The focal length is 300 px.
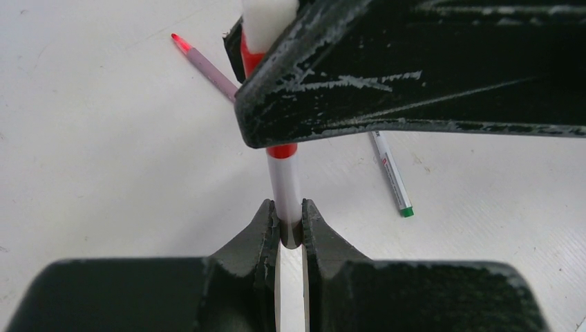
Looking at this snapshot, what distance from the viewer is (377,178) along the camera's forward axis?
269 millimetres

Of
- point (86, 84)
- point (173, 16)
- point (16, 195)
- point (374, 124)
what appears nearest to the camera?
point (374, 124)

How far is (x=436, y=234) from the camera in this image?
0.866 ft

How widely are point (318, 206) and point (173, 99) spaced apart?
156 mm

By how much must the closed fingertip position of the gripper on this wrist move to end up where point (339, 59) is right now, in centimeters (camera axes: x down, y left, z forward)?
(-4.0, -1.0, -9.1)

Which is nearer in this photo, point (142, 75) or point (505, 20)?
point (505, 20)

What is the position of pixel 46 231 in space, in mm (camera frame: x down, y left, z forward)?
(46, 186, 220)

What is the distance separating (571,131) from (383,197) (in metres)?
0.202

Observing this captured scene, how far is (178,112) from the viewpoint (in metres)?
0.258

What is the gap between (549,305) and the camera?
0.862 feet

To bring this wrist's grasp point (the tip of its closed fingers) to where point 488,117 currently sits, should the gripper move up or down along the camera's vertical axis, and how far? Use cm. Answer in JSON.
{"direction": "up", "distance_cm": 3.0}

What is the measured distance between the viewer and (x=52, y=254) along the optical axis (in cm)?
21.7

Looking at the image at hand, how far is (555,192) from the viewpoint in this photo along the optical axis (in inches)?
11.57

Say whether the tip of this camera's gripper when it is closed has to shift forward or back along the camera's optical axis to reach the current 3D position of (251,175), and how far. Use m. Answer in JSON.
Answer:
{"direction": "forward", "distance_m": 0.104}

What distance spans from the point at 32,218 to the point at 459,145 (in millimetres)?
368

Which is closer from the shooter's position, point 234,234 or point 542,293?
point 234,234

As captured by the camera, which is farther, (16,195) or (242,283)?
(16,195)

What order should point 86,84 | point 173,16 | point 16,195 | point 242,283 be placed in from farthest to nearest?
1. point 173,16
2. point 86,84
3. point 16,195
4. point 242,283

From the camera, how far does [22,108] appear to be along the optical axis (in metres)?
0.240

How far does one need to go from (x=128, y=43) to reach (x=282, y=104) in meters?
0.269

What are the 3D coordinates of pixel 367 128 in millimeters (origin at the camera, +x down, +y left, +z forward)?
(-10, -18, 76)

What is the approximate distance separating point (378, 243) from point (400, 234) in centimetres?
2.2

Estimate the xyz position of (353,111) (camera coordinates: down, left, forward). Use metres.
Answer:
(-0.013, -0.013, 0.070)

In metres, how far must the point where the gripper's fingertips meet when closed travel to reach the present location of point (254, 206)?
0.104

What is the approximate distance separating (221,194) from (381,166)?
14.3 centimetres

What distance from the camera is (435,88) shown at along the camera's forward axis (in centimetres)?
6.6

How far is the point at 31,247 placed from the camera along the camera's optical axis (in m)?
0.216
